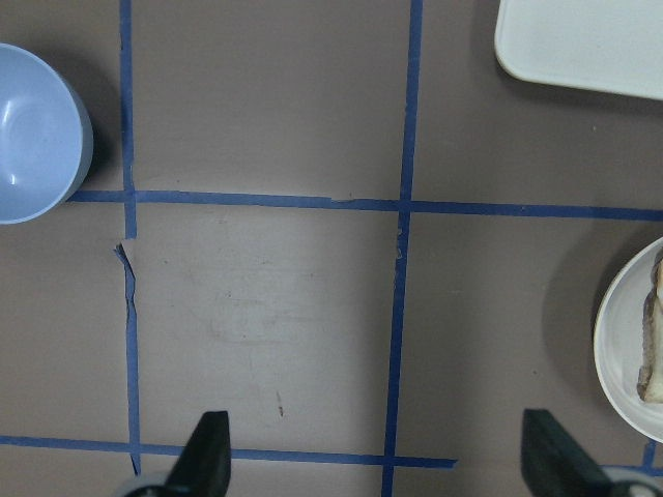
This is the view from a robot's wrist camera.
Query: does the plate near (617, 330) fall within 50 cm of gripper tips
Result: Yep.
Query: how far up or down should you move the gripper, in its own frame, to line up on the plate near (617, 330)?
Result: 4.2 cm down.
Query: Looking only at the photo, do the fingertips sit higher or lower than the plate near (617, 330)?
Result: Lower.
